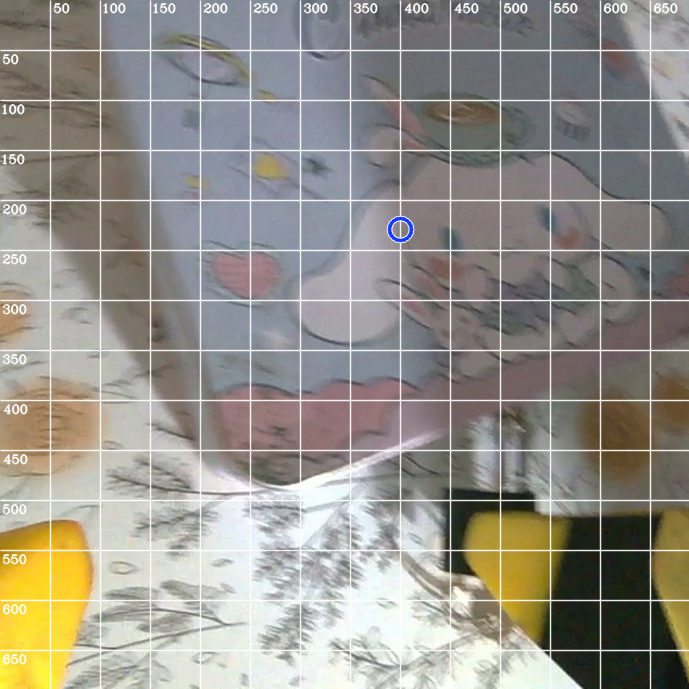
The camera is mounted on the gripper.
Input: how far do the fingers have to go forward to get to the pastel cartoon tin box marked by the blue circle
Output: 3.0 inches
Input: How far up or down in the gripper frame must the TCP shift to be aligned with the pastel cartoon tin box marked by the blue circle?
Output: Up 1.2 inches
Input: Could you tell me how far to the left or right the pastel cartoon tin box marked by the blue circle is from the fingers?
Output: Right 0.3 inches
